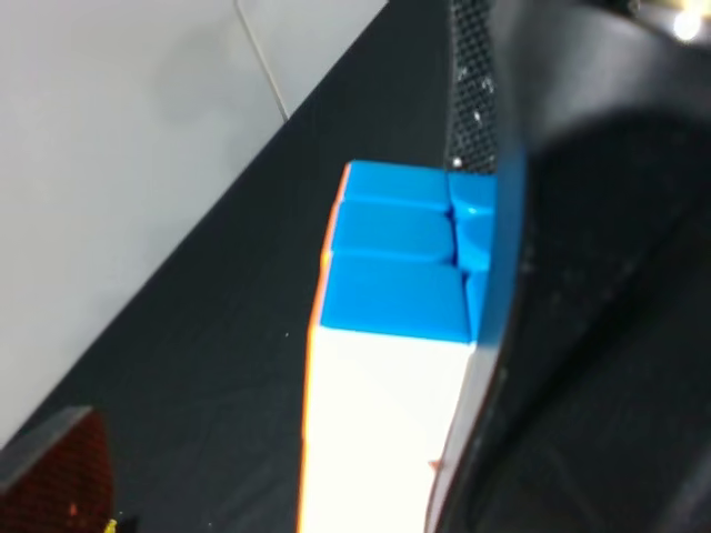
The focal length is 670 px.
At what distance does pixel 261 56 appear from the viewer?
20.64 inches

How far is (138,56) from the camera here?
43.1 centimetres

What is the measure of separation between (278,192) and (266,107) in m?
0.09

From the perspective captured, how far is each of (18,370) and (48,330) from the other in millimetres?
30

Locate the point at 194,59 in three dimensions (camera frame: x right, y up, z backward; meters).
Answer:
(-0.111, 0.142, -0.473)

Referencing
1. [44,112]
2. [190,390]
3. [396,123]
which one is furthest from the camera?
[396,123]

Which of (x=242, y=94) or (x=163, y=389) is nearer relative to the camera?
(x=163, y=389)

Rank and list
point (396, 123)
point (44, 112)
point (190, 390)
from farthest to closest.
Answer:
point (396, 123) > point (190, 390) > point (44, 112)

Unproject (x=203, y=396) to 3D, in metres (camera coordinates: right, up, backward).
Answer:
(-0.096, -0.085, -0.430)

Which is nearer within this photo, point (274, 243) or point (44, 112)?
point (44, 112)

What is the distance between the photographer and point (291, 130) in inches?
20.48

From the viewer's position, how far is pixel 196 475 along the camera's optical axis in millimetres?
405

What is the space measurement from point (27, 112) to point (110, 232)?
0.11 m

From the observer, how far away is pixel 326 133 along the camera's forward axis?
0.51 metres

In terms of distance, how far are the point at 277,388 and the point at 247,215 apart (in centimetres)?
13.5

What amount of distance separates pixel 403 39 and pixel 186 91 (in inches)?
7.00

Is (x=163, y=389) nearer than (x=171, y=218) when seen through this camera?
Yes

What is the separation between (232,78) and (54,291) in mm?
200

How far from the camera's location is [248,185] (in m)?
0.50

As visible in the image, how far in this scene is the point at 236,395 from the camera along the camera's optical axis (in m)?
0.42

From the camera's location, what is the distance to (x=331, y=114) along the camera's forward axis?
51.6 cm

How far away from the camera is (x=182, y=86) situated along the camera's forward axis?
475 mm

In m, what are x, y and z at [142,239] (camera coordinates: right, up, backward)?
(-0.153, 0.017, -0.489)
